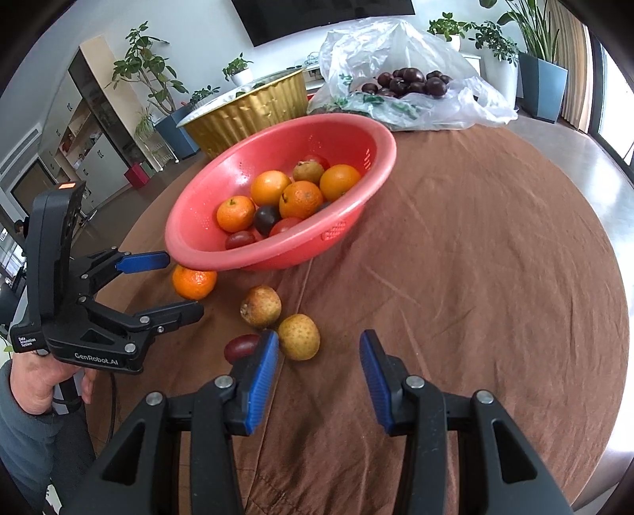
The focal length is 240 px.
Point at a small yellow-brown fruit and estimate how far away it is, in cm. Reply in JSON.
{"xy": [298, 333], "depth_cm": 12.6}
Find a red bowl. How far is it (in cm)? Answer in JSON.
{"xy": [355, 140], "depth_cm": 18.7}
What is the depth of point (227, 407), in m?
0.07
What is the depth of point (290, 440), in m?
0.11
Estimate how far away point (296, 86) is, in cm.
28.9
